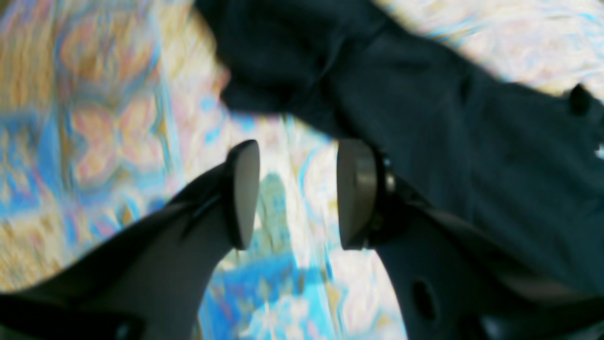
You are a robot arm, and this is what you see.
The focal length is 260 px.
the shirt seen at (471, 142) depth from viewpoint - 26 cm
the spot at (132, 152) depth from viewpoint - 21 cm
the spot at (33, 56) depth from viewpoint - 22 cm
the spot at (365, 68) depth from viewpoint - 27 cm
the spot at (130, 214) depth from viewpoint - 20 cm
the spot at (482, 73) depth from viewpoint - 28 cm
the shirt seen at (471, 142) to the spot at (565, 222) dist - 12 cm
